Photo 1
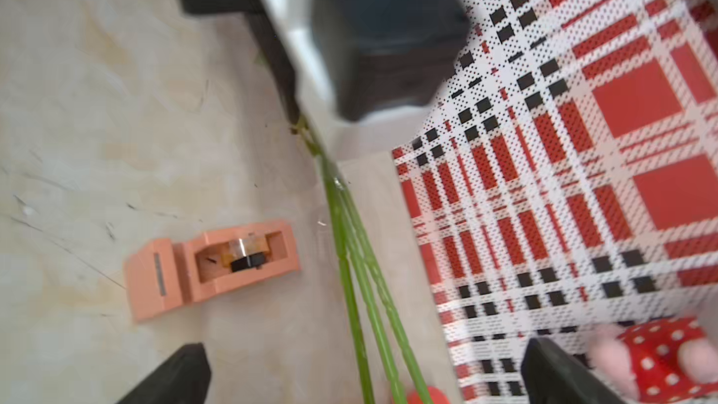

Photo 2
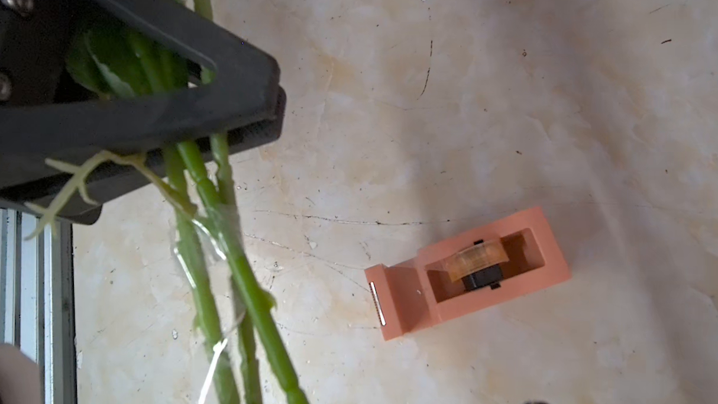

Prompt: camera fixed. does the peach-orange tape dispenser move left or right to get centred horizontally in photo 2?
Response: left

